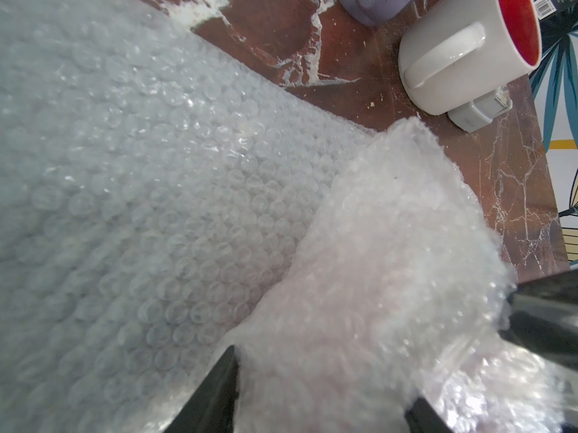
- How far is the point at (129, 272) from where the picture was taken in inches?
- roughly 4.3 inches
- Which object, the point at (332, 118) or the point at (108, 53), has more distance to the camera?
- the point at (332, 118)
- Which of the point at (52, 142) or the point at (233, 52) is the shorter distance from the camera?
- the point at (52, 142)
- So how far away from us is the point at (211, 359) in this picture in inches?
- roughly 4.8 inches
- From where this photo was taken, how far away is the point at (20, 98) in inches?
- roughly 4.0 inches
